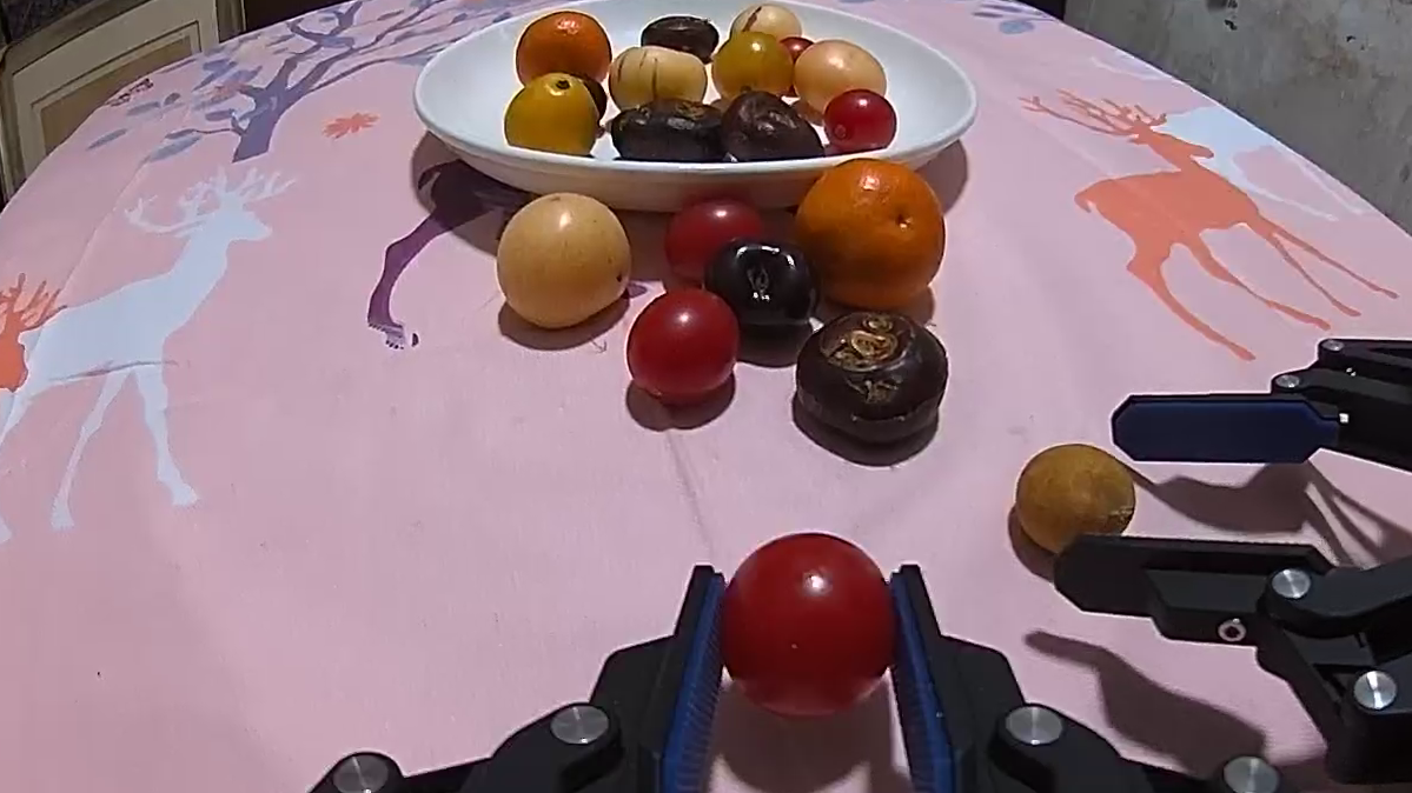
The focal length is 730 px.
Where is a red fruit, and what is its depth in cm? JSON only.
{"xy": [810, 621], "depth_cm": 10.4}
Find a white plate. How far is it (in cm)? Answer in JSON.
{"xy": [463, 90], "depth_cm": 29.1}
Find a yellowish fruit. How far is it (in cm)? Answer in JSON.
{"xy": [1072, 493], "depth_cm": 15.3}
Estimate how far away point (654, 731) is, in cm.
8.1
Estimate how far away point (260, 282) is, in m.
0.215
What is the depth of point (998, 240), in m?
0.270
